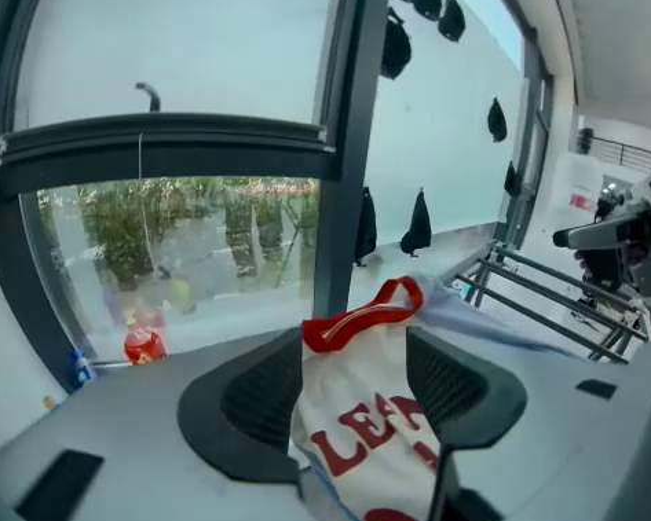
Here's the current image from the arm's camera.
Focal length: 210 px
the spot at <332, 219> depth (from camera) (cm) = 55.1
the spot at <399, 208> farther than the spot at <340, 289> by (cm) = 11.6
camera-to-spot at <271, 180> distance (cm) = 50.7
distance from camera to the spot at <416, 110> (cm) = 59.5
